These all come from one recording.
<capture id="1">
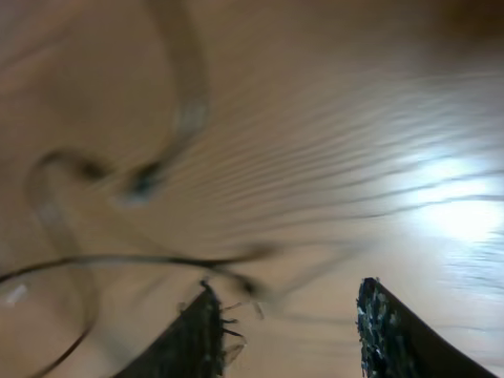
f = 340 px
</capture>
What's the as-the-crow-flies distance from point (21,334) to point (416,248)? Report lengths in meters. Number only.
0.768
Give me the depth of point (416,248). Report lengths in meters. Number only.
0.160
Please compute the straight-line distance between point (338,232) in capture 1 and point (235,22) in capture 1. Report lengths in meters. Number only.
0.113
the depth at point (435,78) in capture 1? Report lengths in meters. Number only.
0.119
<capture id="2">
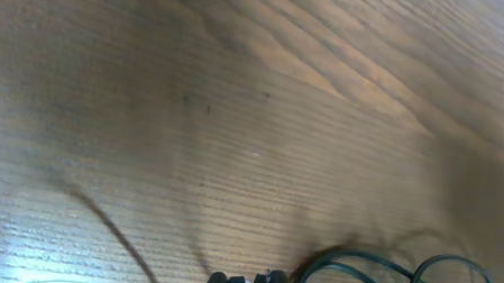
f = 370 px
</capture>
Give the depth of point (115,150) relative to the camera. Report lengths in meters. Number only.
0.177
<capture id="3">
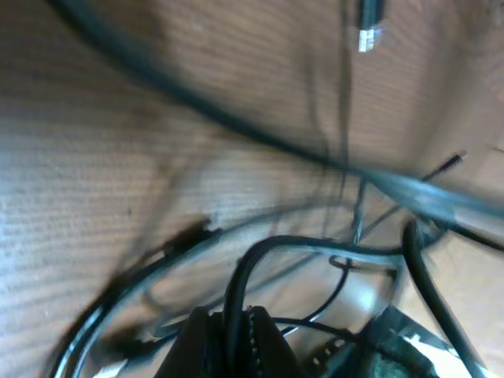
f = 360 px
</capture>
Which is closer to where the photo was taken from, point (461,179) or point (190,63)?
point (190,63)
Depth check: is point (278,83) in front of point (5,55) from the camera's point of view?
No.
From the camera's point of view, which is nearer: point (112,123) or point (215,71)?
point (112,123)
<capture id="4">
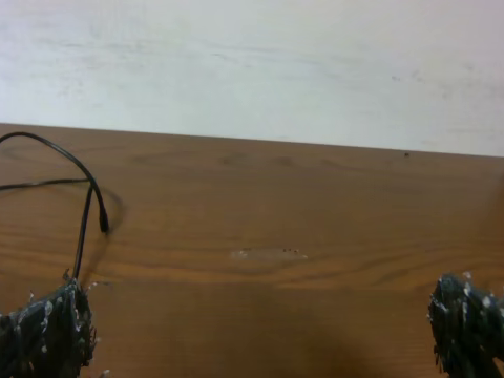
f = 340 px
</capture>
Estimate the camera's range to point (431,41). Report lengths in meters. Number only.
0.544
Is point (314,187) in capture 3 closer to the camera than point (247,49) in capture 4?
Yes.
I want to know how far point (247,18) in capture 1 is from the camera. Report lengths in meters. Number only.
0.143
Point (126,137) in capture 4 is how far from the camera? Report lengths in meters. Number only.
0.585
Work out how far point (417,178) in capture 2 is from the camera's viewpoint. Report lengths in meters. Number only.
0.282
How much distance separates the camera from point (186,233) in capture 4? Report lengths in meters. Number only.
0.382
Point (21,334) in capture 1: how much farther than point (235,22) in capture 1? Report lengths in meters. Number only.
0.530
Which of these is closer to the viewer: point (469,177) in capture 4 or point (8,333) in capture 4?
point (8,333) in capture 4
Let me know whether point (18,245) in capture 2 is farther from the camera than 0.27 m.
No.
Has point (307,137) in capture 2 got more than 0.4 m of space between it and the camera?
No.
